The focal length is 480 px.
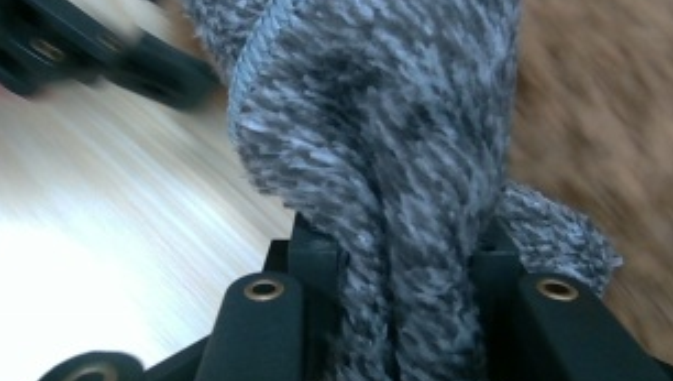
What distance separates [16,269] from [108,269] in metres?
0.04

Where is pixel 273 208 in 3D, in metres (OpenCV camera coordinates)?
(-0.027, 0.008, 0.210)

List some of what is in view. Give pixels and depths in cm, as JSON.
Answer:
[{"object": "grey cloth", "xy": [383, 84], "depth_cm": 7.5}, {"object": "teddy bear", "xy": [669, 117], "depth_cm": 22.8}]

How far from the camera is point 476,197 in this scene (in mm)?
77

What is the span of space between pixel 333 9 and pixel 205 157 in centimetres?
15.4

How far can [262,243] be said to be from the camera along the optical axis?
20.5 cm

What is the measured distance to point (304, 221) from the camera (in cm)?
8.6

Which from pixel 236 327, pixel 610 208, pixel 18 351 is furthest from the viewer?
pixel 610 208

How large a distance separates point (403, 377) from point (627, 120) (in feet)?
0.68

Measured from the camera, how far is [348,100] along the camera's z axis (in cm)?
7.9

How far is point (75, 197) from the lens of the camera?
20.9 cm

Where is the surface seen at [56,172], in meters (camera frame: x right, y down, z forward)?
(-0.124, -0.008, 0.212)

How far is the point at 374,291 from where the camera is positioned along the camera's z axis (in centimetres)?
8.0

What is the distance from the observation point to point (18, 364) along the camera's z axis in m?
0.18

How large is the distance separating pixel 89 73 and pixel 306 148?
0.13 meters

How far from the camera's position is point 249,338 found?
0.06 m

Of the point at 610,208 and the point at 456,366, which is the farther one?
the point at 610,208

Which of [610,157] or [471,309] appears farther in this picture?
[610,157]
